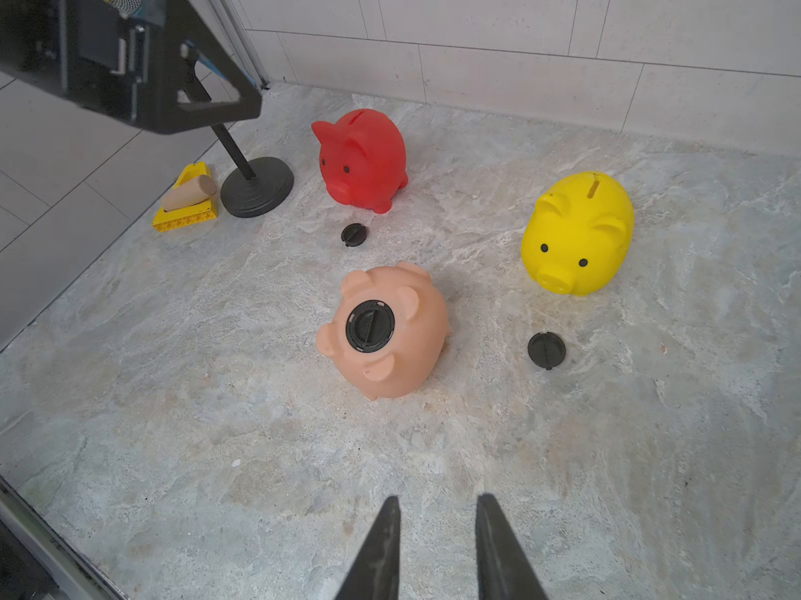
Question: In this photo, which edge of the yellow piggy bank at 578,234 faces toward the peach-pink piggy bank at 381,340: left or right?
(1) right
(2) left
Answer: (2) left

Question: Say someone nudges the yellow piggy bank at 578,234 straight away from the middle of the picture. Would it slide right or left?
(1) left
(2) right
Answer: (2) right

